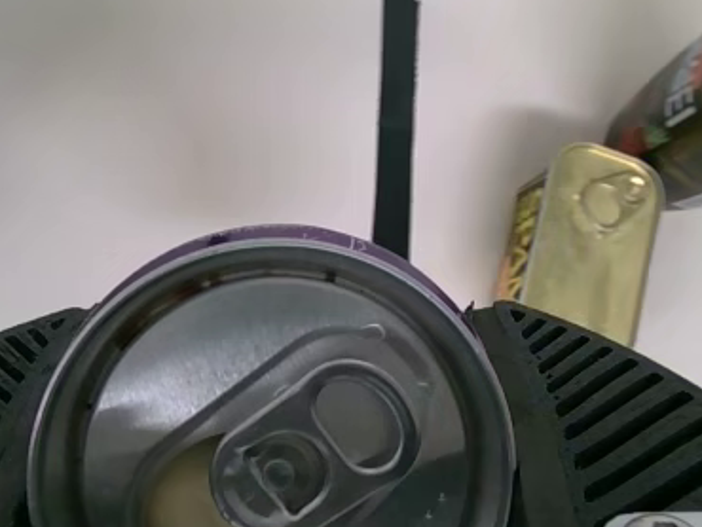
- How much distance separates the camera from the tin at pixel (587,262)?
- roughly 33.5cm
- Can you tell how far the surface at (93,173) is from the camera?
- roughly 35.6cm
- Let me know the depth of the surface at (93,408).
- roughly 8.4cm
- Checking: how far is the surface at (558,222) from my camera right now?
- roughly 33.7cm
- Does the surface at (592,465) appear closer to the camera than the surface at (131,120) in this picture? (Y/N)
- Y
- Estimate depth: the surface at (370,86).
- roughly 38.3cm
